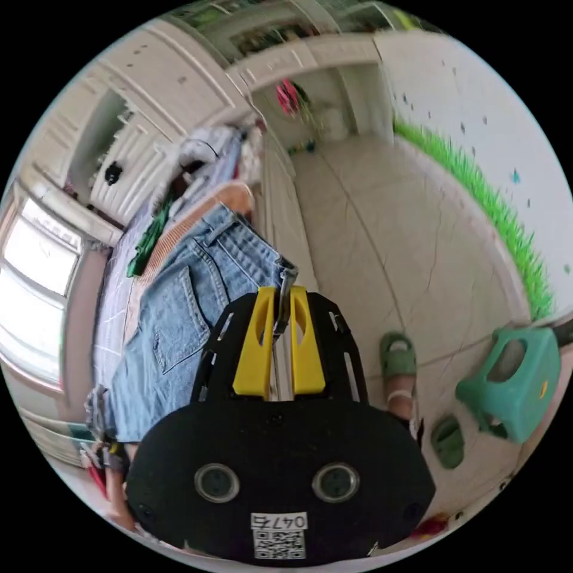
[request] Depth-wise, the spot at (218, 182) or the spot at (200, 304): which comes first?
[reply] The spot at (200, 304).
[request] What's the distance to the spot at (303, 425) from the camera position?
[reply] 43 millimetres.
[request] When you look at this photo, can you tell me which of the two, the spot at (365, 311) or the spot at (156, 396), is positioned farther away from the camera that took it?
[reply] The spot at (365, 311).
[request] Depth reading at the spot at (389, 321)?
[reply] 638 millimetres.
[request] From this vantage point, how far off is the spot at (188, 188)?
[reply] 649 millimetres.
